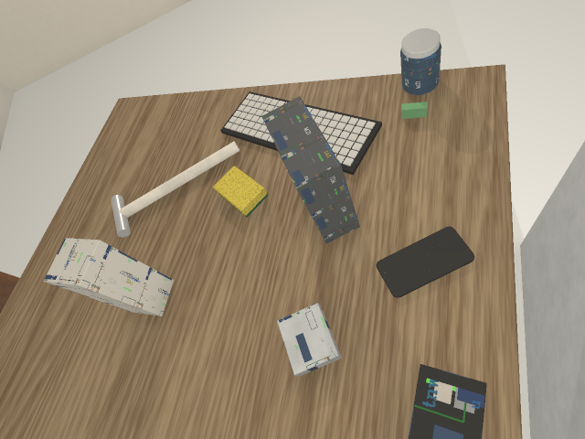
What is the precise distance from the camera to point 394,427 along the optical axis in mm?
485

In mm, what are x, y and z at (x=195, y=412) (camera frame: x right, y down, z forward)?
(-158, 313, 575)

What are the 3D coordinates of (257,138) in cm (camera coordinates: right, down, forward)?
(-8.0, -18.3, 80.0)

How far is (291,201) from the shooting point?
71.0 centimetres

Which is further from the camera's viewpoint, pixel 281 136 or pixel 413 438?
pixel 281 136

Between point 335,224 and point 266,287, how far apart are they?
17.0 centimetres

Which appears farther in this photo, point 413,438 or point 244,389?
point 244,389

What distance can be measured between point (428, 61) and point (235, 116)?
1.446 feet

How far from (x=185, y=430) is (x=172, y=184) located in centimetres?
49.0

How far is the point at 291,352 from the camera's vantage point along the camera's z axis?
547 millimetres

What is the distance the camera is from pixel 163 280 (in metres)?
0.68

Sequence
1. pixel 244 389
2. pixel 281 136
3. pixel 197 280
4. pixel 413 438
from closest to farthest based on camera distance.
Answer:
pixel 413 438, pixel 281 136, pixel 244 389, pixel 197 280

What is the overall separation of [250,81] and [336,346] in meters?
2.15

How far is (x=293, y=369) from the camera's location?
1.752 feet

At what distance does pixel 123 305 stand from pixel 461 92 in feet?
2.48

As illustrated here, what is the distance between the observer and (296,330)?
560 millimetres

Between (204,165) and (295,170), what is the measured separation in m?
0.37

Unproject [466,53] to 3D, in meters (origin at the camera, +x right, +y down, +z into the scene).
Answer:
(0.944, -0.899, 1.917)

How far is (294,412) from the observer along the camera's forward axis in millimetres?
531

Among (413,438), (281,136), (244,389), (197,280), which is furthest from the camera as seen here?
(197,280)

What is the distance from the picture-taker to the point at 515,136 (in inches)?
63.33

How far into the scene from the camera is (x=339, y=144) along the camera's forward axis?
28.24 inches

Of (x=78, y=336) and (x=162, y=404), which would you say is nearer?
(x=162, y=404)
